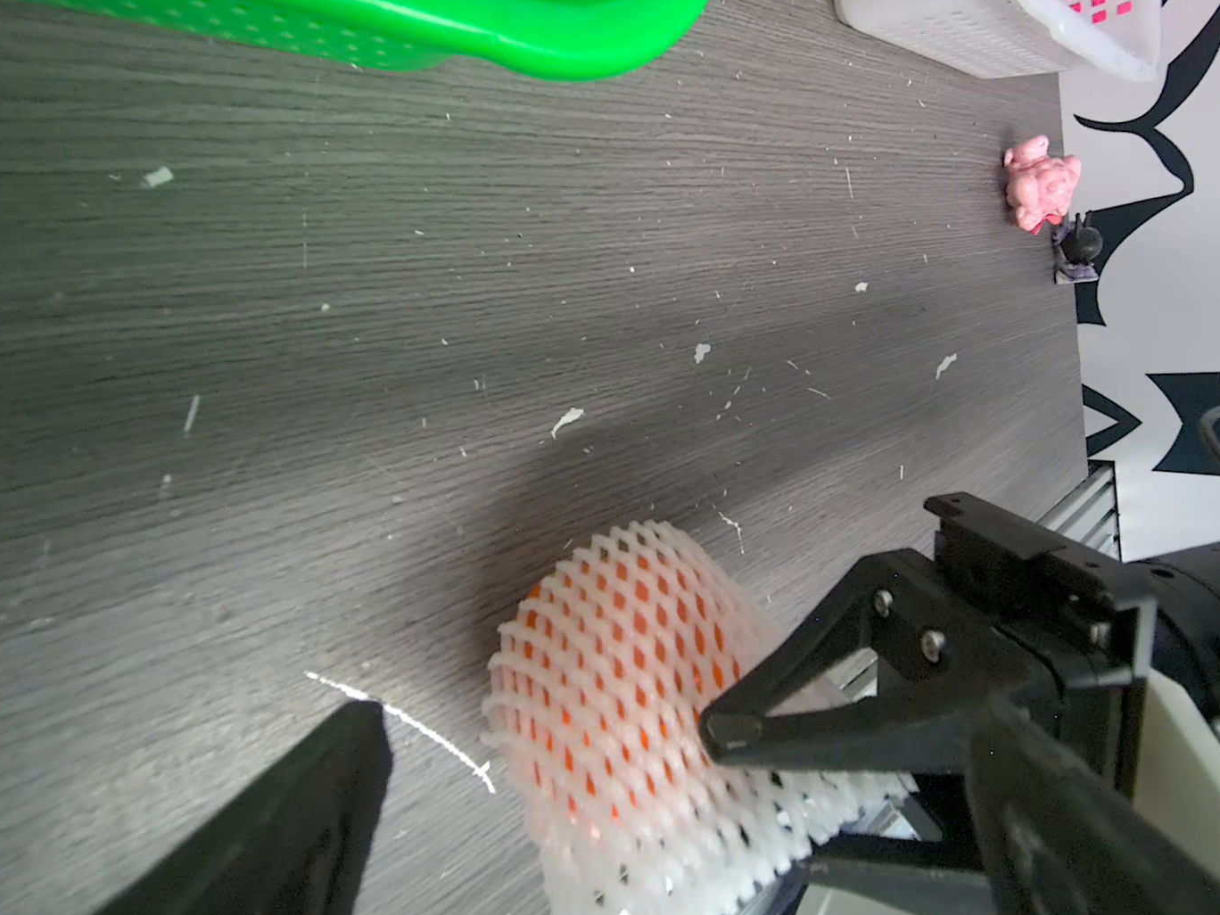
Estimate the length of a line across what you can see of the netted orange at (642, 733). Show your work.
Real size ~ 9.7 cm
Endpoints: (534, 588), (757, 887)
Apparent size = sqrt((757 - 534)**2 + (887 - 588)**2) = 373 px
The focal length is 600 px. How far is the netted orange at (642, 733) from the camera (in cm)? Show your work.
Distance = focal length * real size / apparent size = 600 * 9.7 / 373 = 15.6 cm
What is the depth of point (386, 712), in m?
0.185
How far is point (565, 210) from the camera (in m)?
0.227
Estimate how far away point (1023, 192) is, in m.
0.469
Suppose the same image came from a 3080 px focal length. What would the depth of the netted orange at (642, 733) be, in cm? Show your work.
Distance = focal length * real size / apparent size = 3080 * 9.7 / 373 = 80.1 cm
